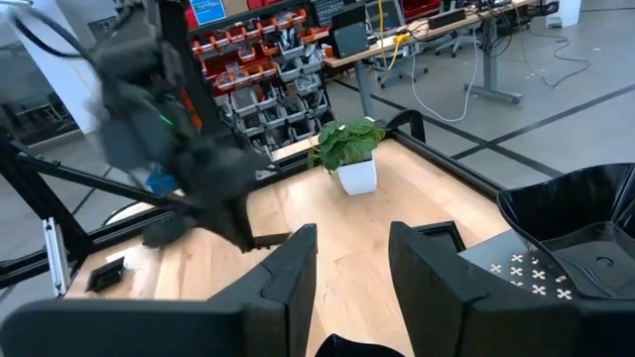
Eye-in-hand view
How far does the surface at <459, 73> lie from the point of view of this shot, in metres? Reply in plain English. Somewhere near 3.71 m.
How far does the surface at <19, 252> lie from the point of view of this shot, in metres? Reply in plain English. Somewhere near 2.64 m.
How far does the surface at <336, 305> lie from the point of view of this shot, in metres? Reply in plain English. Somewhere near 0.40 m.
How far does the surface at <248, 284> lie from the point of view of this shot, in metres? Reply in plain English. Somewhere near 0.06 m.
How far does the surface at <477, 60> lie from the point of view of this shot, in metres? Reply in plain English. Somewhere near 3.72 m.
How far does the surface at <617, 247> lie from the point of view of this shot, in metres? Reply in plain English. Somewhere near 0.19 m.
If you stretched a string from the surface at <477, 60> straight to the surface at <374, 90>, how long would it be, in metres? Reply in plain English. They're about 1.23 m apart.
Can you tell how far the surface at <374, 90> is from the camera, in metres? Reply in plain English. The camera is 4.01 m from the surface at <374, 90>.
